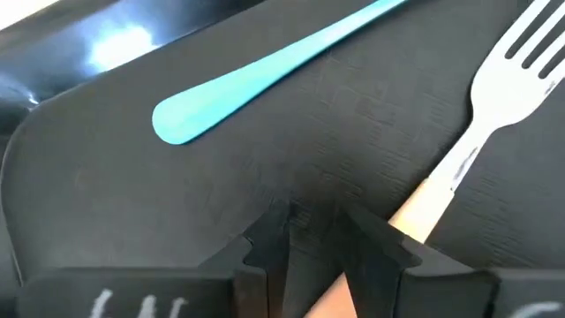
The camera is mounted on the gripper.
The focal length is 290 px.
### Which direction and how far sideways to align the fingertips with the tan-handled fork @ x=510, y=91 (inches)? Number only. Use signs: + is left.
-2.8

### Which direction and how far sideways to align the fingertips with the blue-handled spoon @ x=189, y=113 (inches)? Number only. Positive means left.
+2.0

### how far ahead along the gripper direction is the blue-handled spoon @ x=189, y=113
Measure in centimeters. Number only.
2.3

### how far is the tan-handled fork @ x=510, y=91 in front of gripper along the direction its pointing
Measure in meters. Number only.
0.008

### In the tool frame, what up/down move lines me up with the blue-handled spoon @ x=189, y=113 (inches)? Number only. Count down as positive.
-1.3

